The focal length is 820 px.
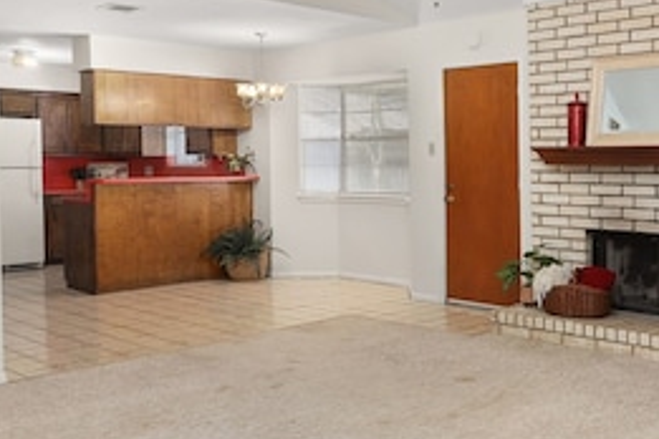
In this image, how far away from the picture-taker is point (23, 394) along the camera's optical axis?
438 centimetres

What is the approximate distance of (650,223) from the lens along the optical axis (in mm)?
4946

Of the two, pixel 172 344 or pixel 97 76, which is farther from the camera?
pixel 97 76

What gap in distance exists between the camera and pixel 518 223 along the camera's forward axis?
5877 mm

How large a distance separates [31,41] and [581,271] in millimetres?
5639

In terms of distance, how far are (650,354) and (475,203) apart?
2.08 metres

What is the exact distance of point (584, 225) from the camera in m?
5.35

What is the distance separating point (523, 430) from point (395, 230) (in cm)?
408

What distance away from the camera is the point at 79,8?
6221 millimetres

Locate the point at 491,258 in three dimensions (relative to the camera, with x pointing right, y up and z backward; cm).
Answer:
(124, -29, -612)

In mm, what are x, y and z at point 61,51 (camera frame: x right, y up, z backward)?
(-2673, 1740, -8794)

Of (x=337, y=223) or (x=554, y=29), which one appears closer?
(x=554, y=29)

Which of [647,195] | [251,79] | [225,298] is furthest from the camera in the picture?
[251,79]

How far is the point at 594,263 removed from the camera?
5412 millimetres

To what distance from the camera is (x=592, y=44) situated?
5.20 m

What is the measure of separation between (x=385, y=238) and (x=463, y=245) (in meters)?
1.29

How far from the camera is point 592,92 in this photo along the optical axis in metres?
5.14

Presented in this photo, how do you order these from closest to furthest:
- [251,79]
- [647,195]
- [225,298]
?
[647,195]
[225,298]
[251,79]

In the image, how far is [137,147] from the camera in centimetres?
954

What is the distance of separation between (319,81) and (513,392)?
178 inches

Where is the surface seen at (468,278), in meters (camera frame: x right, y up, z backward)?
(1.10, -0.46, -6.32)

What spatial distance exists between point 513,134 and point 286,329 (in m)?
2.11

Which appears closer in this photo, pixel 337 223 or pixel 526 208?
pixel 526 208
